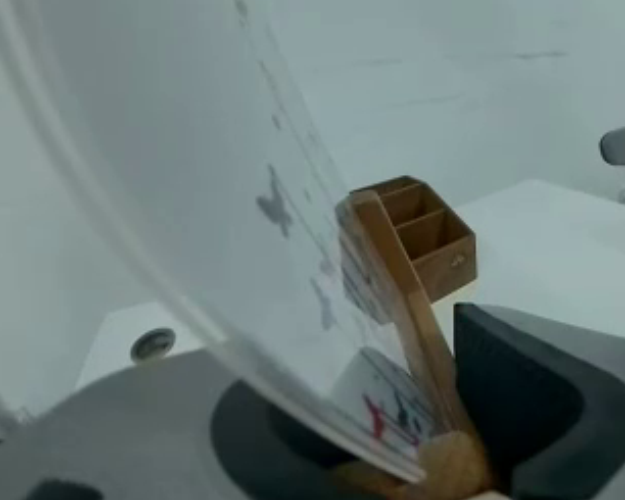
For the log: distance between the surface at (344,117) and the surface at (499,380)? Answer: approximately 66.0 cm
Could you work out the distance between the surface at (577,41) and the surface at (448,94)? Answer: approximately 62.6 cm
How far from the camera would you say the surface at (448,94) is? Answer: approximately 65.3 cm
